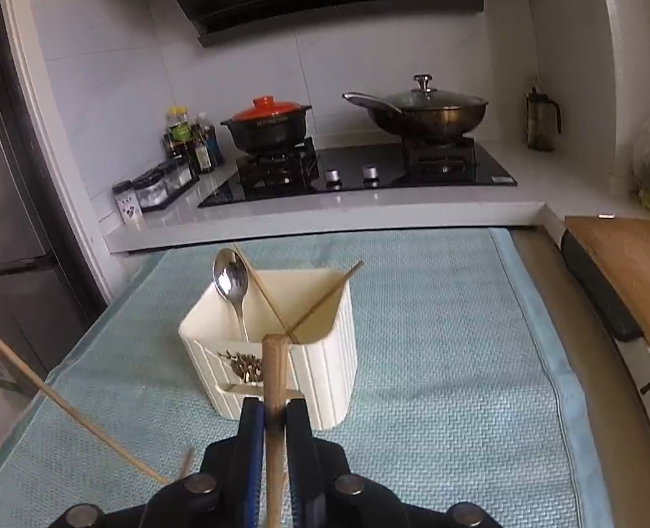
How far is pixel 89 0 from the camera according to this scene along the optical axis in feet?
2.499

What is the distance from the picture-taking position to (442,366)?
44.4 centimetres

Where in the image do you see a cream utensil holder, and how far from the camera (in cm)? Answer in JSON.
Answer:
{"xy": [329, 367], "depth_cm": 34.4}

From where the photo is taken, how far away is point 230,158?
132.6 centimetres

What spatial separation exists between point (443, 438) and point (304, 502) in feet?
1.104

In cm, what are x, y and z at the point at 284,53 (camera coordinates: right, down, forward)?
(-10.9, -70.2, 112.9)

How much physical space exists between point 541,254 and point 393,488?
1.692ft

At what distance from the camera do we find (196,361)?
36.7 centimetres

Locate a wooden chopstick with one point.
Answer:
(72, 411)

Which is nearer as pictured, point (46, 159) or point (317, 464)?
point (317, 464)

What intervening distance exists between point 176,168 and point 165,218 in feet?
0.815

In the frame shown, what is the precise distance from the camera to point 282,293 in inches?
17.34

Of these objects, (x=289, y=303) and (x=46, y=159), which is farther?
(x=46, y=159)

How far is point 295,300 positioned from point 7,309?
4.208 feet

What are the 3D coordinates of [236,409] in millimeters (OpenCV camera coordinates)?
(-96, 161, 395)

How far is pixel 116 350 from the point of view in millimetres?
551

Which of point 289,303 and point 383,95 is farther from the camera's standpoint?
point 383,95

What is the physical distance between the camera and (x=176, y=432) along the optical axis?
400 millimetres

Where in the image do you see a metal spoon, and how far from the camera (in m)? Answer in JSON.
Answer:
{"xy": [231, 277], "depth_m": 0.442}

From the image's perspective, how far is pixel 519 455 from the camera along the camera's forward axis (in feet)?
1.041
